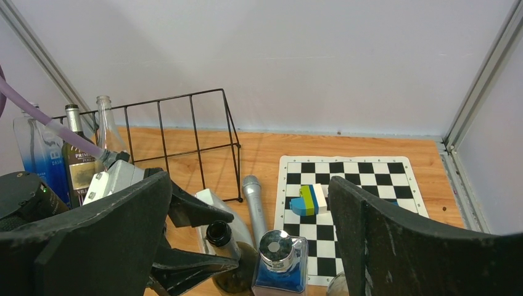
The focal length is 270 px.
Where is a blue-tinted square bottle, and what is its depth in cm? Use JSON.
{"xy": [280, 272], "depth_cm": 26.8}
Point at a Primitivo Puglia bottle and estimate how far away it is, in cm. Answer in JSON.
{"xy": [233, 280], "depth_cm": 34.9}
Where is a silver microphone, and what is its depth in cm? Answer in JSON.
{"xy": [251, 186], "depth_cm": 64.5}
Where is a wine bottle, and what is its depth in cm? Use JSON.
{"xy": [81, 163], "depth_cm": 62.5}
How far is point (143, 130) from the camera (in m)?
0.924
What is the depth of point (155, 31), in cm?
69.1
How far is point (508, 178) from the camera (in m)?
0.532
